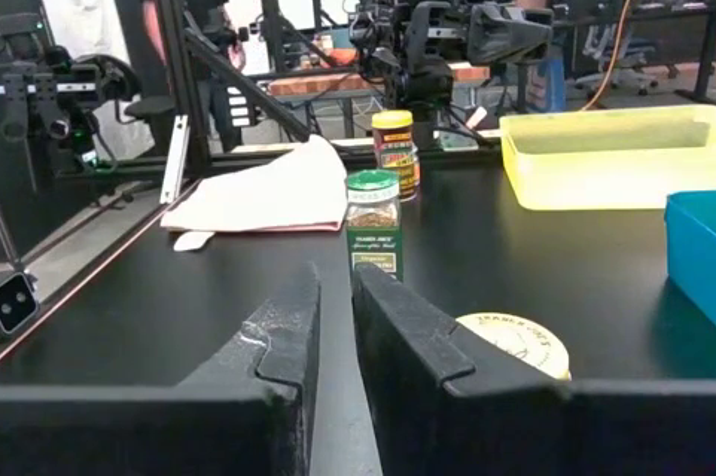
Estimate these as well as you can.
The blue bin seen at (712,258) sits 34.0 centimetres from the gripper's fingertips.
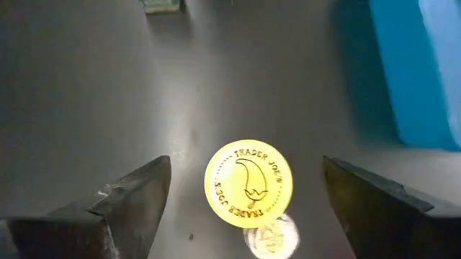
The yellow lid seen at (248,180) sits 1.9 centimetres from the gripper's fingertips.
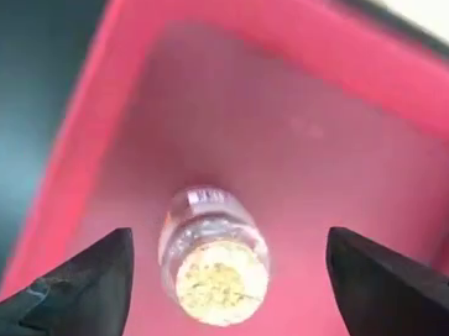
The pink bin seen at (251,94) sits 9.4 centimetres from the gripper's fingertips.
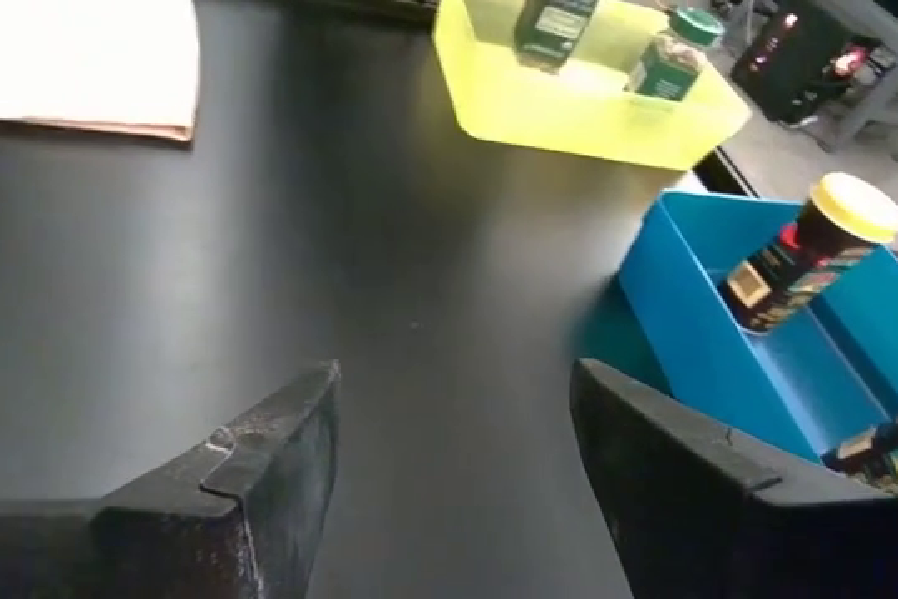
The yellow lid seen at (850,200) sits 32.7 centimetres from the gripper's fingertips.
